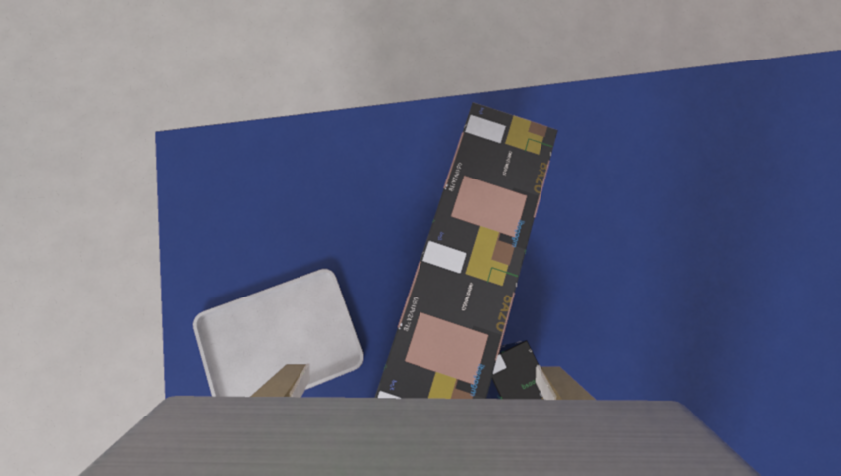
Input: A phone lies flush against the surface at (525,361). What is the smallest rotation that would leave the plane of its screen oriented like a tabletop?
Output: about 0°
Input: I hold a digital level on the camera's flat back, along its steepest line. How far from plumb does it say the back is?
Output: about 74°
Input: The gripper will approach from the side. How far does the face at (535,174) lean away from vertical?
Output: about 90°
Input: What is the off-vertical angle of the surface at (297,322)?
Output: about 90°
